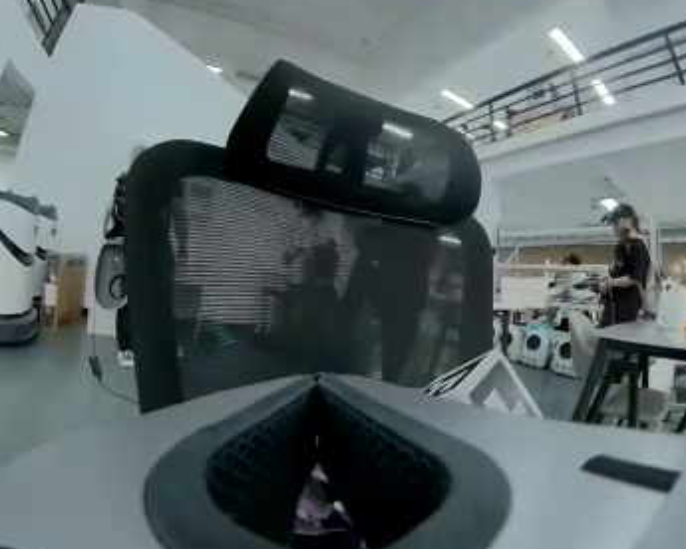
Input: distance from camera to pixel (50, 285)? Answer in m. Round it. Tell me briefly.
Output: Depth: 1.8 m.
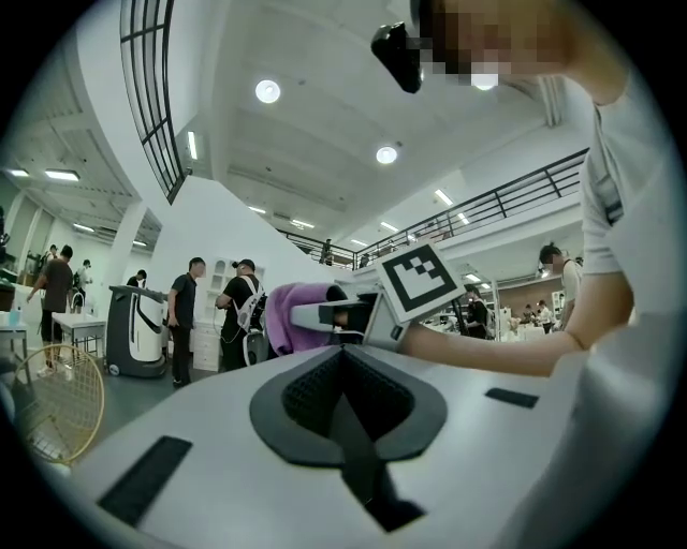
Input: distance from camera to pixel (455, 219)? Answer in m. Round it. Tell me briefly.
Output: Depth: 3.5 m.
